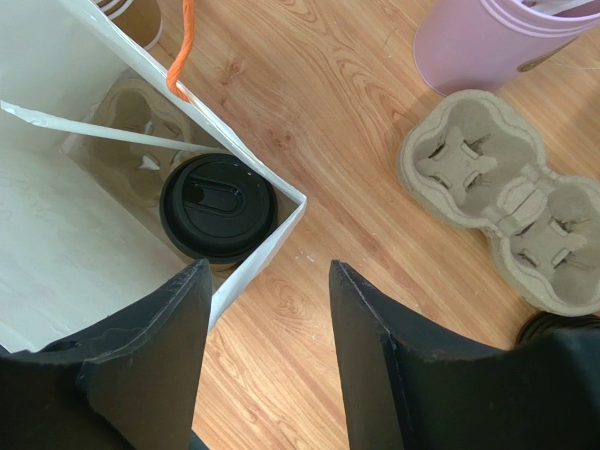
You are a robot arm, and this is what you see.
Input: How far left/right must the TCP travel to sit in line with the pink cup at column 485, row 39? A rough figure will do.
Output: right 16 cm
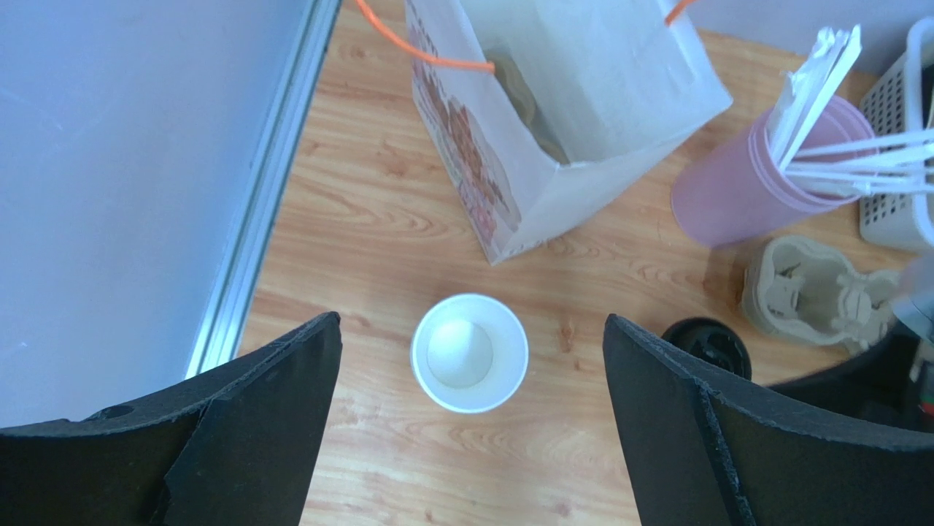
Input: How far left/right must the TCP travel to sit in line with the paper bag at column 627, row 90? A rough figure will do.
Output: right 11 cm
